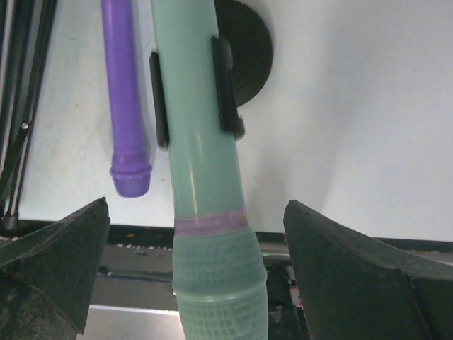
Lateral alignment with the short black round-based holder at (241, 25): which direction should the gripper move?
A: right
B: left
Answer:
A
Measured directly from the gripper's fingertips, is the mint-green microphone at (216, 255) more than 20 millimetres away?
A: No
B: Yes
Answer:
B
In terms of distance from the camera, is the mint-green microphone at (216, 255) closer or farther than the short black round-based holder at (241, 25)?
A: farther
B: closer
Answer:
B
